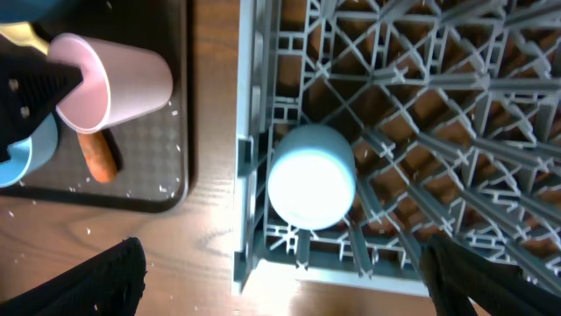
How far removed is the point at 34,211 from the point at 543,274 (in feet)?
1.87

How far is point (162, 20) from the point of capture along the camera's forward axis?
11.48 inches

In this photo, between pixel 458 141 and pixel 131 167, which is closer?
pixel 458 141

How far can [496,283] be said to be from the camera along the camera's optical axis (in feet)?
0.20

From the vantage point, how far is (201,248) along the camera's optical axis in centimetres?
35.8

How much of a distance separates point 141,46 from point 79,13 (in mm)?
75

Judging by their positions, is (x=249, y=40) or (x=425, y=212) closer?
(x=249, y=40)

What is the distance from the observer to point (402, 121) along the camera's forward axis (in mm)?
285

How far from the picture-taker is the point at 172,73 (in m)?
0.30

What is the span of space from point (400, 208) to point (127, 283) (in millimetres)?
287

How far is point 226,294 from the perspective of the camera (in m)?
0.37

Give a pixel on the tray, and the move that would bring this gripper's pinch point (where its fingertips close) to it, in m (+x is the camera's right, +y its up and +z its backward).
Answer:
[150, 167], offset (-0.150, 0.022, -0.240)

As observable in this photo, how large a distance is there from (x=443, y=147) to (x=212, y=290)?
0.32 meters

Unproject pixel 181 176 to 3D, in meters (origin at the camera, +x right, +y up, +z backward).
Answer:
(-0.112, -0.024, -0.333)

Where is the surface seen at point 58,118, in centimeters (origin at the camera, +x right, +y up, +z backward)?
(-25.9, 4.5, -33.2)

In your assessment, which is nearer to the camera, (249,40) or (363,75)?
(249,40)

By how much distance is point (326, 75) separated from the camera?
10.68 inches

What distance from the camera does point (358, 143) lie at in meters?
0.30
